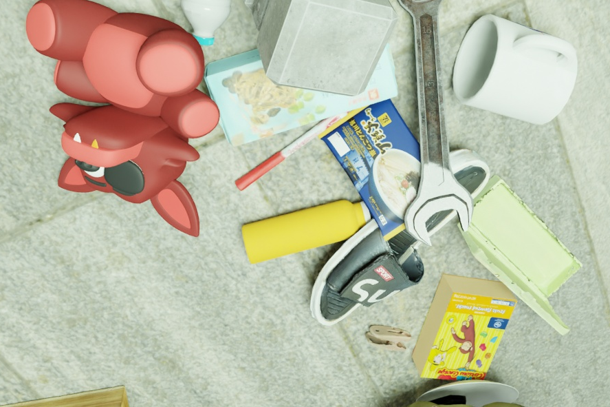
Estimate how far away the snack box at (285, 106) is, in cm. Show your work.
Opposite edges: (216, 105), (391, 52)
Real span ≈ 17.7 cm
Span in the image = sqrt((391 - 216)^2 + (105 - 52)^2) = 183 px
Focal length ≈ 630 px
Depth = focal length * real span / span in the image = 630 * 17.7 / 183 = 60.9 cm
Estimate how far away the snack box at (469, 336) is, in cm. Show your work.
Opposite edges: (482, 279), (444, 379)
Real span ≈ 13.5 cm
Span in the image = sqrt((482 - 444)^2 + (379 - 279)^2) = 107 px
Depth = focal length * real span / span in the image = 630 * 13.5 / 107 = 79.5 cm
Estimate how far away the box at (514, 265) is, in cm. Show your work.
Opposite edges: (469, 225), (568, 328)
Real span ≈ 17.0 cm
Span in the image = sqrt((568 - 469)^2 + (328 - 225)^2) = 143 px
Depth = focal length * real span / span in the image = 630 * 17.0 / 143 = 74.9 cm
